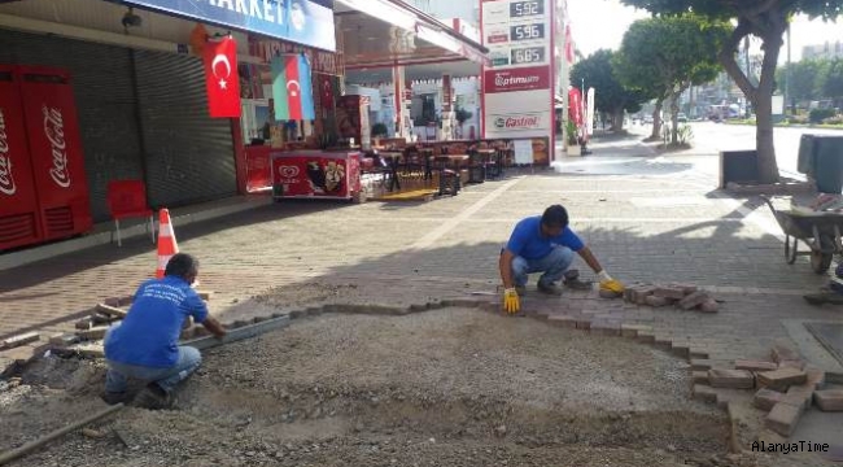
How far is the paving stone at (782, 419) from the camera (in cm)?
362.7
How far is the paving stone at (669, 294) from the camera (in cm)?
593.4
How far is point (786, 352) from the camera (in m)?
4.510
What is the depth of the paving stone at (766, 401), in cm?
384.6
